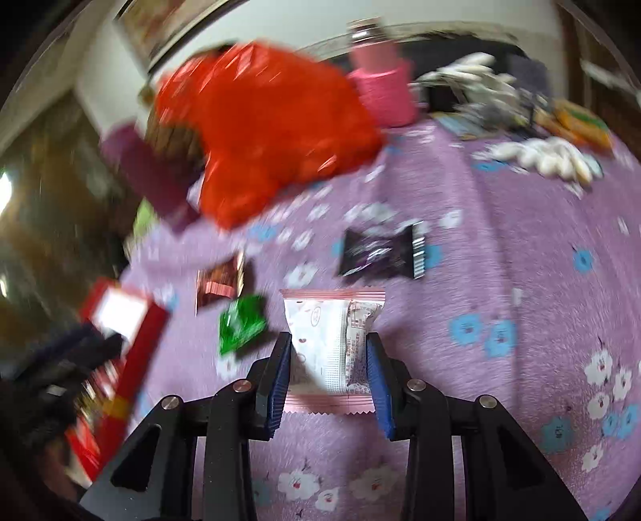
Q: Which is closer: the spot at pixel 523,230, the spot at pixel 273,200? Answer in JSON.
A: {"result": "spot at pixel 523,230"}
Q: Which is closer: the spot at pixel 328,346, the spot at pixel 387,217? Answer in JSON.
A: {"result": "spot at pixel 328,346"}
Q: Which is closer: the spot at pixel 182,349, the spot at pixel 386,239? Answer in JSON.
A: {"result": "spot at pixel 386,239"}
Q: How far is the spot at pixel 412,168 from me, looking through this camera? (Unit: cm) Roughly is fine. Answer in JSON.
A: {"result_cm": 23}
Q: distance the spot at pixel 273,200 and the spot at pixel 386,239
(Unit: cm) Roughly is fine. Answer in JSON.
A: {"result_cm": 17}
